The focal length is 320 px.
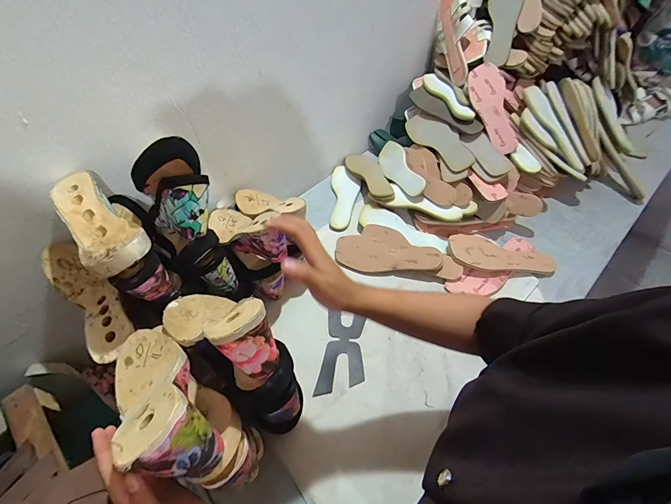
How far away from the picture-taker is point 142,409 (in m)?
0.29

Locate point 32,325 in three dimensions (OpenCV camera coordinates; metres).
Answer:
(-0.571, 0.138, 0.610)

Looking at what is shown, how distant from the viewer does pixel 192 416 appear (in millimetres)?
266

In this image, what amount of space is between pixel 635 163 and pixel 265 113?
3.147 feet

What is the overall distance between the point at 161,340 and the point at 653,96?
1.33 m

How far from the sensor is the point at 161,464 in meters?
0.25

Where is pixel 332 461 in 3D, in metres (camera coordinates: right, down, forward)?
(-0.005, 0.342, 0.529)

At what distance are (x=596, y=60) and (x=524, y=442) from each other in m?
0.98

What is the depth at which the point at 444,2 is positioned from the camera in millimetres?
802

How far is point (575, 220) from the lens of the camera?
79.1 cm

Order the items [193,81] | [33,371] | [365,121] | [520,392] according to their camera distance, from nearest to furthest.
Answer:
1. [520,392]
2. [193,81]
3. [33,371]
4. [365,121]

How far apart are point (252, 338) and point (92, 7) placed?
0.47m

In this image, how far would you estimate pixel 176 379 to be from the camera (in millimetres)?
360

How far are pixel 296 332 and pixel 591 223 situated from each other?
2.428ft

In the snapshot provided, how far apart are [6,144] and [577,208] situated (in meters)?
1.11

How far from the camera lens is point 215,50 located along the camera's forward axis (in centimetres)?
54.9

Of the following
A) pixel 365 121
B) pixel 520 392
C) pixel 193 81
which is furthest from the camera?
pixel 365 121

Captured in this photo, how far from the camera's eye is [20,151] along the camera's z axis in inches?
17.70

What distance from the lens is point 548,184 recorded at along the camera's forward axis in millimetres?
813

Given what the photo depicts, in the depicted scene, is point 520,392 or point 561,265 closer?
point 520,392

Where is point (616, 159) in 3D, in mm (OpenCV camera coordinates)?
(726, -240, 839)

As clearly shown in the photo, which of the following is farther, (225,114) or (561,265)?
(561,265)

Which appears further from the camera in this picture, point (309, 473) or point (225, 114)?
point (225, 114)
